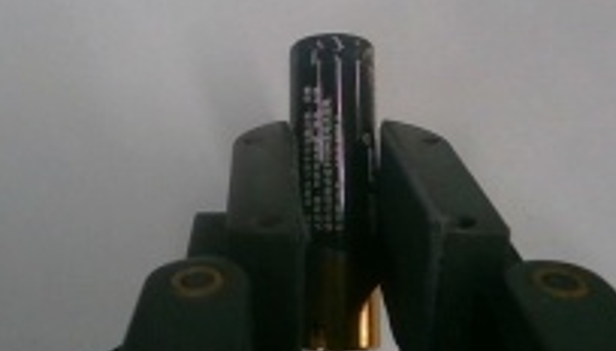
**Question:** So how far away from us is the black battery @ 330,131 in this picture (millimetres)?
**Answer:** 97

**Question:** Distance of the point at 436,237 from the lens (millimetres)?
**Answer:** 77

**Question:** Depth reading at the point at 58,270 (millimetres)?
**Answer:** 141

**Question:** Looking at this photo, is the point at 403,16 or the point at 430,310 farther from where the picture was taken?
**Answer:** point at 403,16

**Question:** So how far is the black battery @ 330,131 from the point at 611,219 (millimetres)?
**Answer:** 81

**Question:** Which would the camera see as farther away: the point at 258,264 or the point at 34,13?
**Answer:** point at 34,13

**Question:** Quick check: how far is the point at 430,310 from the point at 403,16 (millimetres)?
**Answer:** 97

